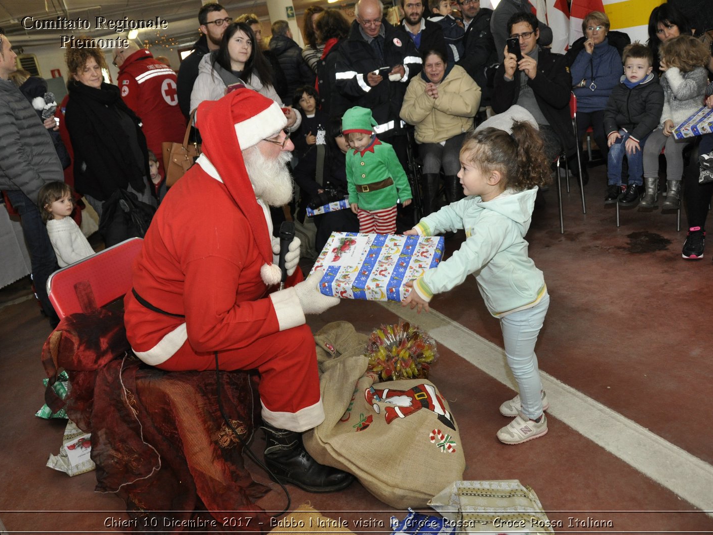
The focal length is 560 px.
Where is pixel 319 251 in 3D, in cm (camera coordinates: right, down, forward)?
(-34, -14, 508)

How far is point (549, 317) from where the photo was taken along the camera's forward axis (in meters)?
3.44

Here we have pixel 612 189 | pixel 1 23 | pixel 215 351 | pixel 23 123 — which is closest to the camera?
pixel 215 351

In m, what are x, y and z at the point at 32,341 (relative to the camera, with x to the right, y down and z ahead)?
(-2.57, 0.59, 4.49)

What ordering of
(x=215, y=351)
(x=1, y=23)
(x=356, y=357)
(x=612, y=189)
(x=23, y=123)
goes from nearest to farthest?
(x=215, y=351) < (x=356, y=357) < (x=23, y=123) < (x=612, y=189) < (x=1, y=23)

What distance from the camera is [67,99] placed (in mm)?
4445

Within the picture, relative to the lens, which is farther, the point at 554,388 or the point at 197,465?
the point at 554,388

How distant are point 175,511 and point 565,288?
8.90ft

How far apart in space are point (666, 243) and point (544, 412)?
225 centimetres

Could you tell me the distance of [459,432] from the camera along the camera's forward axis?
2.65m

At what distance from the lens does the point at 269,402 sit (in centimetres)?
236

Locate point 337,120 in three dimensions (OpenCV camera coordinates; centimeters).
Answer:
(-16, -122, 468)

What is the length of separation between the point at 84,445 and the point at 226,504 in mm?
1023

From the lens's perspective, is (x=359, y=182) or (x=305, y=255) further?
(x=305, y=255)

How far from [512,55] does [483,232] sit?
2.67 metres

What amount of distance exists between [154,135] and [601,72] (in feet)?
13.4

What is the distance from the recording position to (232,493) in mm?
2254

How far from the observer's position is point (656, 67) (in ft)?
16.4

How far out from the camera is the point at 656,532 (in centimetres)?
193

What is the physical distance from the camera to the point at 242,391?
2471 mm

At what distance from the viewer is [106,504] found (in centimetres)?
260

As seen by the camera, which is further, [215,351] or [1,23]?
[1,23]

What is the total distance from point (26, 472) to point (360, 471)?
1830 millimetres
